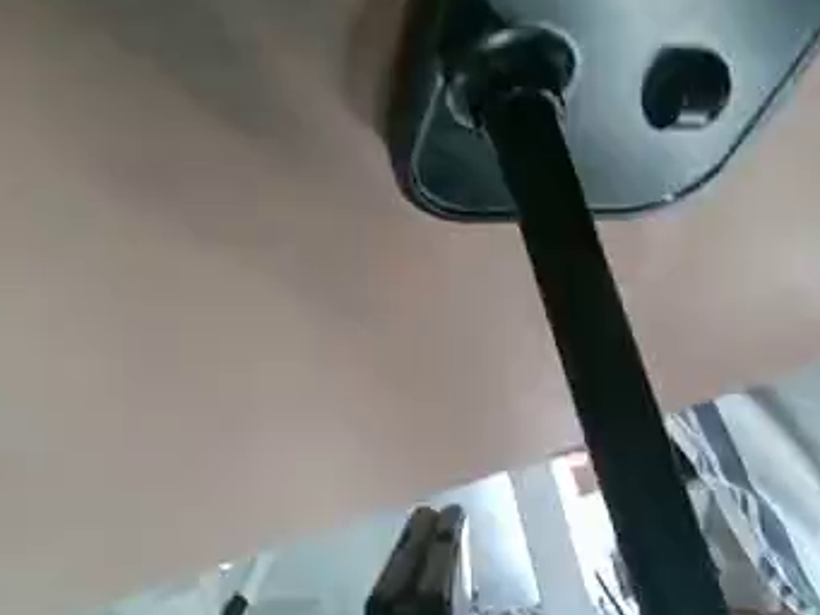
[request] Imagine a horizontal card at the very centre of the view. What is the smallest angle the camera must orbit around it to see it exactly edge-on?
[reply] 27 deg
